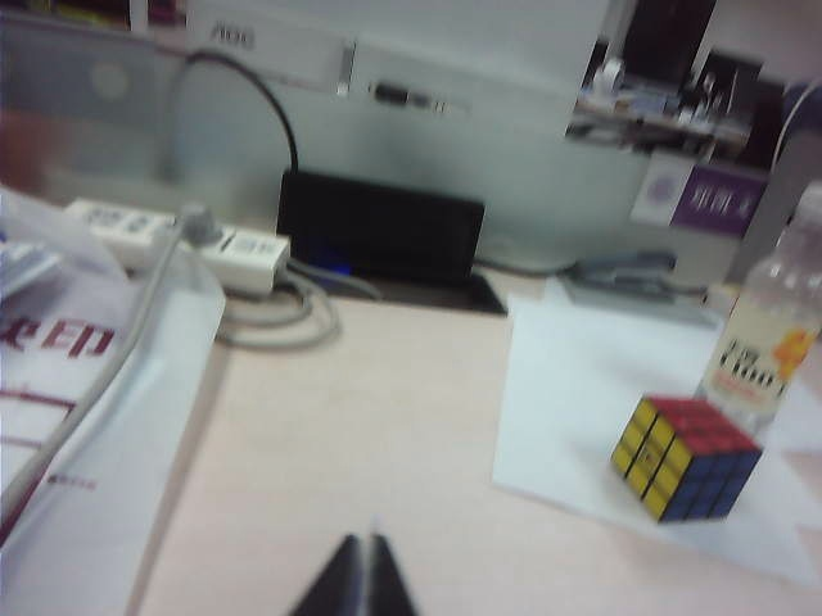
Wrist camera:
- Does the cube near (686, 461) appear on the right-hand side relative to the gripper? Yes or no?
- Yes.
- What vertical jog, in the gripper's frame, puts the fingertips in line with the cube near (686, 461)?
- 17.6cm down.
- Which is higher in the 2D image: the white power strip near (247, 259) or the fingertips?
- The white power strip near (247, 259).
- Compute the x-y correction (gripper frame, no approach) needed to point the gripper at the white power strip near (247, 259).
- 14.6cm left, 12.8cm down.
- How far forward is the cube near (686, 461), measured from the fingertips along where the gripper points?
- 20.6cm.
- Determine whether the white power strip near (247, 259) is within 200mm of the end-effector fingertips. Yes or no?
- No.
